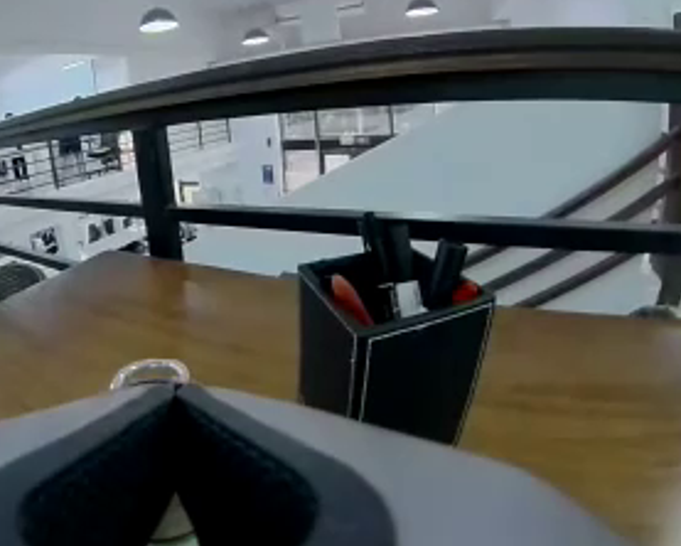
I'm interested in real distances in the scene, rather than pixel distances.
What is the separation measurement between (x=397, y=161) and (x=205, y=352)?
1.798m

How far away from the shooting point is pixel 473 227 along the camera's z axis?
506 mm

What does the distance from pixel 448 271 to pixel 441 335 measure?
3.4cm

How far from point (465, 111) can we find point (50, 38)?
16.799ft

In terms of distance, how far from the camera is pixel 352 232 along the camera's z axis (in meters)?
0.553

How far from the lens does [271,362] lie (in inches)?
14.00

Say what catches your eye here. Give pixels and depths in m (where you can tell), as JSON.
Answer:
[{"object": "dark railing", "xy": [374, 77], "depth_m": 0.434}, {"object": "pen holder", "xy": [397, 343], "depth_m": 0.202}, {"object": "cap ring", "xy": [148, 377]}]

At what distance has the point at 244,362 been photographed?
35.4cm

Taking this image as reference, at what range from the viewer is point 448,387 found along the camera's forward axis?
239mm

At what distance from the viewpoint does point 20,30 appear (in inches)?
113.42

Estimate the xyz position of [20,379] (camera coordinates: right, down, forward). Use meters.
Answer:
(-0.303, 0.127, 0.282)

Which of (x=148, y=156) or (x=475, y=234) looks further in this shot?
(x=148, y=156)

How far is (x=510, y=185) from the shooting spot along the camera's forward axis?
1.834m

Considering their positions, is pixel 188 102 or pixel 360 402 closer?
pixel 360 402

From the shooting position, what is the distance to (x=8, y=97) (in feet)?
12.683

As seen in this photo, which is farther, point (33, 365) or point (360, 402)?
point (33, 365)

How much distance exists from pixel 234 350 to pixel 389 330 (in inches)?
8.64

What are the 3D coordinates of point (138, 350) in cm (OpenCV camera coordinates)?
(-20.4, 9.0, 35.6)
